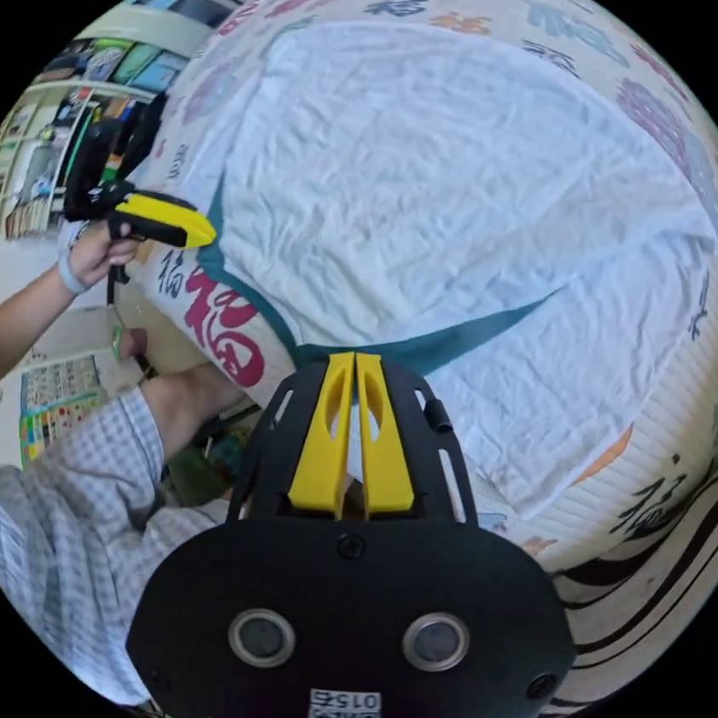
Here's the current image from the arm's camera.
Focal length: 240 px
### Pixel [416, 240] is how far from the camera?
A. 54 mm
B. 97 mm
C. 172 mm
C

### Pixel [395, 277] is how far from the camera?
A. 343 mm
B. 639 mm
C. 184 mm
C

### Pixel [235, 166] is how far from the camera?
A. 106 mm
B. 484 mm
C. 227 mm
C

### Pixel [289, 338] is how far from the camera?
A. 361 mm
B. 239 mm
B

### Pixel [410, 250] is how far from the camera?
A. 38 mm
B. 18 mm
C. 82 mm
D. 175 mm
D

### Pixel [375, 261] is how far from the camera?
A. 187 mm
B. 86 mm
A

